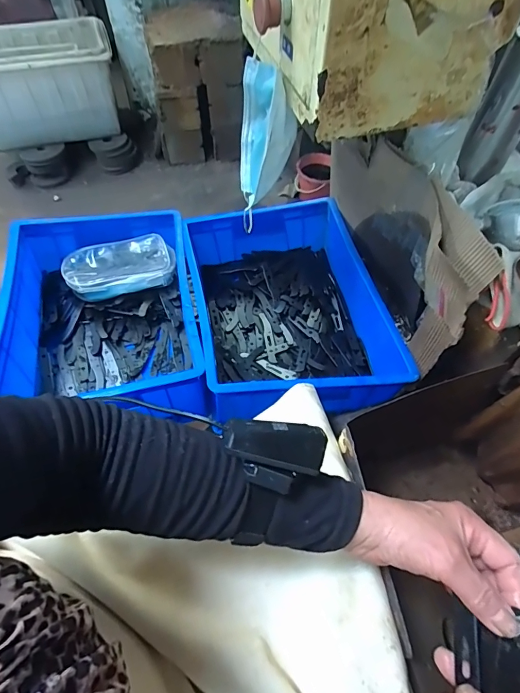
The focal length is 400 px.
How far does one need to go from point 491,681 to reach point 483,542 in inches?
3.38

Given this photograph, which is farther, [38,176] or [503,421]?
[38,176]

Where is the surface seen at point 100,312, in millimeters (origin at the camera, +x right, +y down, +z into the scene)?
(-302, -65, 761)

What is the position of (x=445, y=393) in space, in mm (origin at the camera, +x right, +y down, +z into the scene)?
(213, 53, 460)

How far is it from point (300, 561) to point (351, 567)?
0.160 ft

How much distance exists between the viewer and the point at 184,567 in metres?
0.37

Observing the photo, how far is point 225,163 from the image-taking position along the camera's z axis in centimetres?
207.5

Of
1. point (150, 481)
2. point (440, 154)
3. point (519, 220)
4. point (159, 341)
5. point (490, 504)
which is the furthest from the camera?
point (159, 341)

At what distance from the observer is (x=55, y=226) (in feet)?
2.45

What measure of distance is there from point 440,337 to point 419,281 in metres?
0.09

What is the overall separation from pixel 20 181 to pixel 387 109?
2.16 meters

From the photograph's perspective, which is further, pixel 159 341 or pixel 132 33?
pixel 132 33

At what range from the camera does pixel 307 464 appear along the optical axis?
0.28 meters

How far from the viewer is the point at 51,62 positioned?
66.98 inches

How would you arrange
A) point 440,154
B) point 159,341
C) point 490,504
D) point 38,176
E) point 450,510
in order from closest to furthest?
point 450,510 → point 440,154 → point 490,504 → point 159,341 → point 38,176

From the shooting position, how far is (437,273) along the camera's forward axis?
0.49 metres

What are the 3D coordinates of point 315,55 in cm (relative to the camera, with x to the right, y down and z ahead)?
(5.2, -27.2, 37.5)

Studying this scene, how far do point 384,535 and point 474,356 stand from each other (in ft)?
1.17

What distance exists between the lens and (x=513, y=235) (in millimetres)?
454

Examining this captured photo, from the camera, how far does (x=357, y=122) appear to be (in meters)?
0.42

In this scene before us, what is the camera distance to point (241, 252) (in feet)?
2.77

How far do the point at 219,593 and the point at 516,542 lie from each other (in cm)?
33.0

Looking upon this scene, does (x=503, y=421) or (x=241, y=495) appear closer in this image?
(x=241, y=495)
